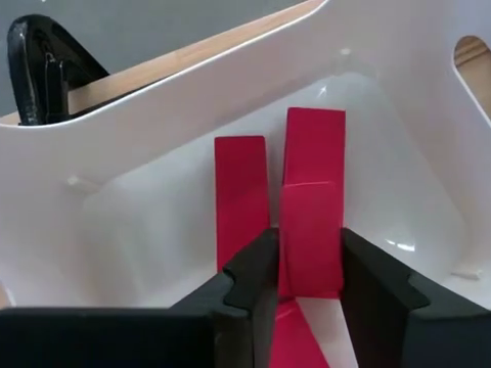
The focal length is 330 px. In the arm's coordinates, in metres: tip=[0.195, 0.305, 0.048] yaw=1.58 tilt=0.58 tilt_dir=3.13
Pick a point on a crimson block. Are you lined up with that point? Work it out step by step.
Crimson block: pixel (312, 221)
Going straight down, the gripper lands at: (312, 244)
Error right in the picture ≈ -0.001 m
Error up in the picture ≈ 0.006 m
Picture right, in the arm's axes = (cos(yaw), sin(yaw)) = (cos(1.58), sin(1.58)) = (-0.009, 1.000)
Picture up, in the arm's axes = (-sin(yaw), cos(yaw)) = (-1.000, -0.009)
Move = error right × picture right + error up × picture up = -0.001 × (-0.009, 1.000) + 0.006 × (-1.000, -0.009) = (-0.006, -0.001) m
New position = tip + move = (0.195, 0.305) + (-0.006, -0.001) = (0.189, 0.304) m
Length of the move = √((-0.006)² + (-0.001)²) = 0.006 m
Lined up (within 0.02 m)? 0.006 < 0.02, so yes
